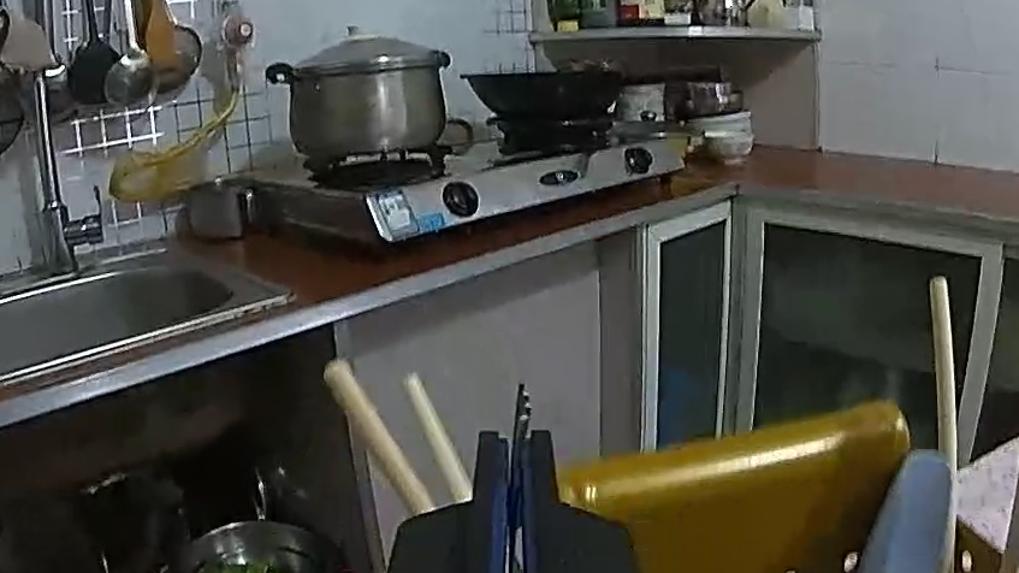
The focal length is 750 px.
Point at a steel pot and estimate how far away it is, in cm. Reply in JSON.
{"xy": [362, 94], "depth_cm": 106.0}
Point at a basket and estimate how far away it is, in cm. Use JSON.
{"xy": [756, 524], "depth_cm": 18.6}
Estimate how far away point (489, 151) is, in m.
1.416
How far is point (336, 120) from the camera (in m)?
1.070
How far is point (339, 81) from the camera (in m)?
1.051
